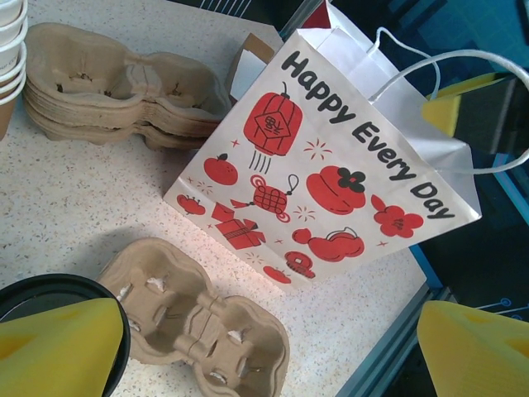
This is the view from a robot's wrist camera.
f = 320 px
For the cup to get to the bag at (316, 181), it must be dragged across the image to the right.
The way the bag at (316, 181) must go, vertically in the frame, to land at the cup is up.
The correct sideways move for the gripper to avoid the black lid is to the right.
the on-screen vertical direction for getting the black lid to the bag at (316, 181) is up
